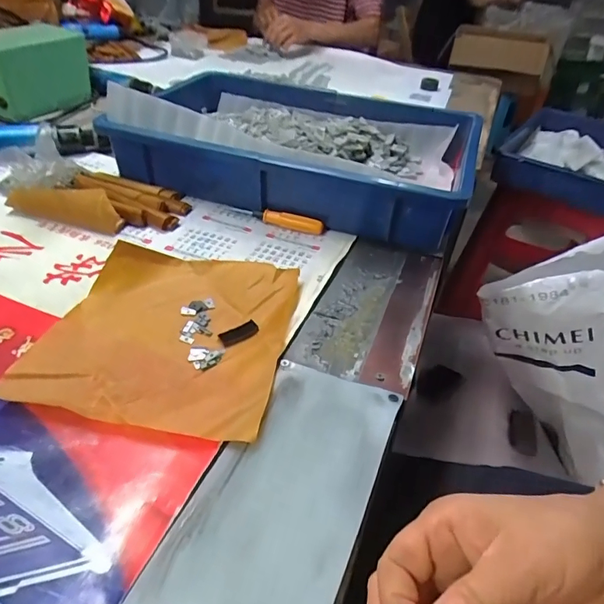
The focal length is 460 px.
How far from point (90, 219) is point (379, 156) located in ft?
1.27

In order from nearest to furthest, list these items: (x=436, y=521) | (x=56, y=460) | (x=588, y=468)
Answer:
(x=436, y=521), (x=56, y=460), (x=588, y=468)

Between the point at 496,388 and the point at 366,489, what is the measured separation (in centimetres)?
88.7

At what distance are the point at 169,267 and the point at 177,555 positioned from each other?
0.27 meters

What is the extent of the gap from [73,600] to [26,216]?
16.24 inches

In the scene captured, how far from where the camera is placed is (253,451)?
0.29m

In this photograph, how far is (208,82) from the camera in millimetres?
779

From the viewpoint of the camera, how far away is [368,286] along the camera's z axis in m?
0.45

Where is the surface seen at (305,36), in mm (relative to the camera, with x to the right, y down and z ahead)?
(11, -845, 1453)

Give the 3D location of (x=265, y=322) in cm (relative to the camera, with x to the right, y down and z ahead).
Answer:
(-3.1, 1.7, 38.4)

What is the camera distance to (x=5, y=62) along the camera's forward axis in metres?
0.69

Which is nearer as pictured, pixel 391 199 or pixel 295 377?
pixel 295 377

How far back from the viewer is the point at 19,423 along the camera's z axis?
0.30 meters

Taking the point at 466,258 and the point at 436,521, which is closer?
the point at 436,521

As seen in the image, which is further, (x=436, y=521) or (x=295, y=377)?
(x=295, y=377)

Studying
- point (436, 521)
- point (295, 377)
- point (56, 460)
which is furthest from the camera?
point (295, 377)

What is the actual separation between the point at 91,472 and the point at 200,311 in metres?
0.16

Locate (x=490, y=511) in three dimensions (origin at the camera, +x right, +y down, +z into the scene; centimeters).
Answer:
(9.4, 10.4, 22.7)

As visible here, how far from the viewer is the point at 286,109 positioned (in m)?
0.72

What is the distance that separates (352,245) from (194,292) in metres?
0.18

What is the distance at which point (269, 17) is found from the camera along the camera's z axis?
132.4 centimetres

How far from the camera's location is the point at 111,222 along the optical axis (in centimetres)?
48.7

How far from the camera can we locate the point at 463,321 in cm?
124.5
